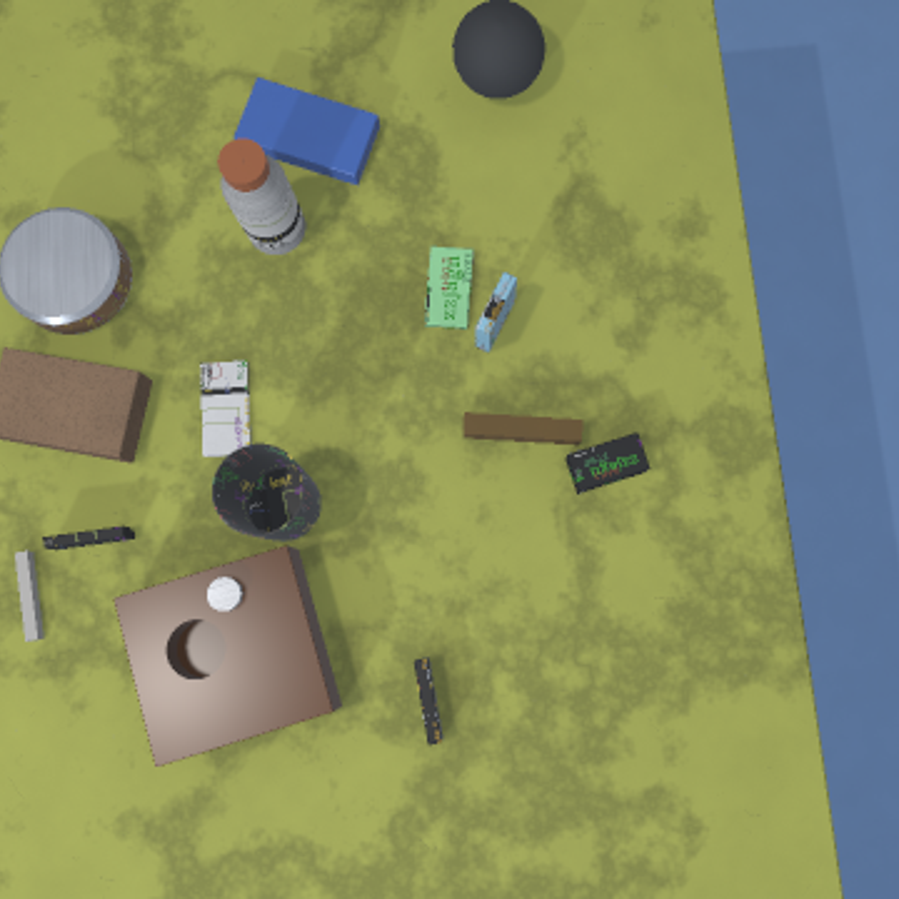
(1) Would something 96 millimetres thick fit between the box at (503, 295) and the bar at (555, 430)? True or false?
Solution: False.
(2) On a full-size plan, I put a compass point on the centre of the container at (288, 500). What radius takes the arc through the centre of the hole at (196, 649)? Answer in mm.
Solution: 109
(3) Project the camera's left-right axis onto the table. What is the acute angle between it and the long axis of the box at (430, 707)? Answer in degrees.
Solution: 80
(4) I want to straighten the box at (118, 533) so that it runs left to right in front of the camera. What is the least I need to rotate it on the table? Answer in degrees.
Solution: 8
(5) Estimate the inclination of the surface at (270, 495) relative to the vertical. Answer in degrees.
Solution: 90
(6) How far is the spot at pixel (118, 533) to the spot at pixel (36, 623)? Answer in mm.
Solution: 84
